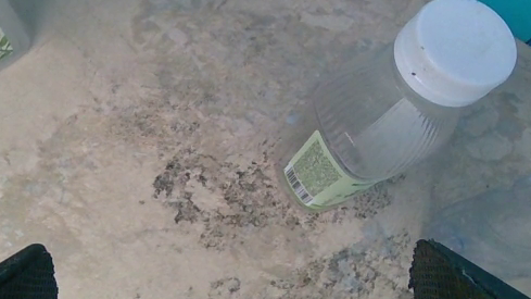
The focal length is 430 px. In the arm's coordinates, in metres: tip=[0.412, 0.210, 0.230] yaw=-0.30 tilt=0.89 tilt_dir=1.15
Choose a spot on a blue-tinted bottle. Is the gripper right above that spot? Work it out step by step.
Blue-tinted bottle: at (519, 222)
Going straight down, the gripper lands at: (190, 290)
Offset right in the picture ≈ 0.176 m
Offset up in the picture ≈ 0.031 m
Picture right, in the arm's axes = (cos(yaw), sin(yaw)) = (cos(-0.30), sin(-0.30)) = (0.955, -0.296)
Picture up, in the arm's axes = (-sin(yaw), cos(yaw)) = (0.296, 0.955)
Move = offset right × picture right + offset up × picture up = 0.176 × (0.955, -0.296) + 0.031 × (0.296, 0.955) = (0.177, -0.022) m
New position = tip + move = (0.412, 0.210) + (0.177, -0.022) = (0.589, 0.188) m
Distance to move = √(0.177² + (-0.022)²) = 0.178 m
Lined up (within 0.02 m)? 0.178 ≥ 0.02, so no
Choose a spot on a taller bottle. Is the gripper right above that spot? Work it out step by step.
Taller bottle: at (367, 135)
Going straight down, the gripper lands at: (190, 290)
Offset right in the picture ≈ 0.073 m
Offset up in the picture ≈ 0.064 m
Picture right, in the arm's axes = (cos(yaw), sin(yaw)) = (cos(-0.30), sin(-0.30)) = (0.955, -0.296)
Picture up, in the arm's axes = (-sin(yaw), cos(yaw)) = (0.296, 0.955)
Move = offset right × picture right + offset up × picture up = 0.073 × (0.955, -0.296) + 0.064 × (0.296, 0.955) = (0.089, 0.040) m
New position = tip + move = (0.412, 0.210) + (0.089, 0.040) = (0.501, 0.250) m
Distance to move = √(0.089² + 0.040²) = 0.098 m
Lined up (within 0.02 m)? 0.098 ≥ 0.02, so no
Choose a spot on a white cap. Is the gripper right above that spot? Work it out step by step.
White cap: at (456, 50)
Going straight down, the gripper lands at: (190, 290)
Offset right in the picture ≈ 0.083 m
Offset up in the picture ≈ 0.074 m
Picture right, in the arm's axes = (cos(yaw), sin(yaw)) = (cos(-0.30), sin(-0.30)) = (0.955, -0.296)
Picture up, in the arm's axes = (-sin(yaw), cos(yaw)) = (0.296, 0.955)
Move = offset right × picture right + offset up × picture up = 0.083 × (0.955, -0.296) + 0.074 × (0.296, 0.955) = (0.101, 0.046) m
New position = tip + move = (0.412, 0.210) + (0.101, 0.046) = (0.513, 0.256) m
Distance to move = √(0.101² + 0.046²) = 0.111 m
Lined up (within 0.02 m)? 0.111 ≥ 0.02, so no
